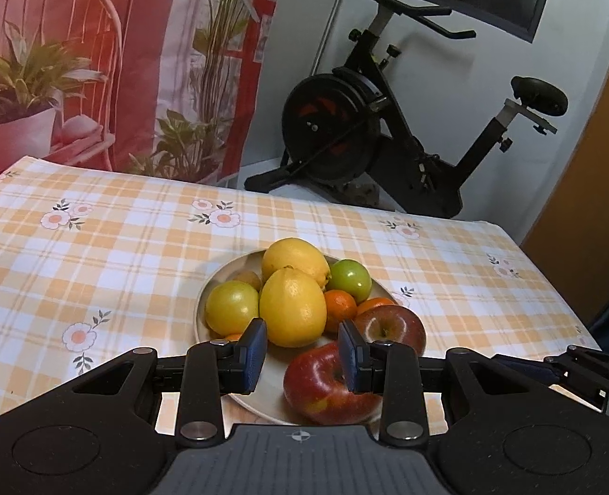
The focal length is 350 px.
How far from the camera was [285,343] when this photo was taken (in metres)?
0.264

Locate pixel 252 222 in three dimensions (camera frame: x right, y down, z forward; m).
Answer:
(-0.065, -0.030, 0.431)

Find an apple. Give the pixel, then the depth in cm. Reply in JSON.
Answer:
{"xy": [323, 384], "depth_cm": 21.1}

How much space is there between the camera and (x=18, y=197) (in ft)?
1.126

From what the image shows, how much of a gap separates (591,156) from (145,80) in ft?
3.370

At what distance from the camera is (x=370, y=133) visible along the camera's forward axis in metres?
1.273

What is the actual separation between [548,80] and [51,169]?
5.044 ft

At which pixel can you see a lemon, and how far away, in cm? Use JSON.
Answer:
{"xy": [293, 307], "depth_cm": 26.2}

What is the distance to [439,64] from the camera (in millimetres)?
1257

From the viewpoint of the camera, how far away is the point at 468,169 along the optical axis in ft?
3.592

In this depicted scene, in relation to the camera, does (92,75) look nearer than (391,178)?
Yes

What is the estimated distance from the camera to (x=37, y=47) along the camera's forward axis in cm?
35.5

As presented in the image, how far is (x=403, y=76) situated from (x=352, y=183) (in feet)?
1.787

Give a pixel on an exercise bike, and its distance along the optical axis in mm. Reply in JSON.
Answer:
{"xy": [384, 133], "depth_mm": 1307}

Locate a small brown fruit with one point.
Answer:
[248,277]

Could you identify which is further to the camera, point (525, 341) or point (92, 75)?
point (92, 75)

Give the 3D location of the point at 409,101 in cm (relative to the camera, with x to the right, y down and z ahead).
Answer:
(46.4, -64.1, 140.6)

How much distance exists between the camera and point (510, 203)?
1.280 m

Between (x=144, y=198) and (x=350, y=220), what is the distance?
0.932 ft

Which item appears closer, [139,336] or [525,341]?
[139,336]

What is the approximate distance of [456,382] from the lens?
8.1 centimetres
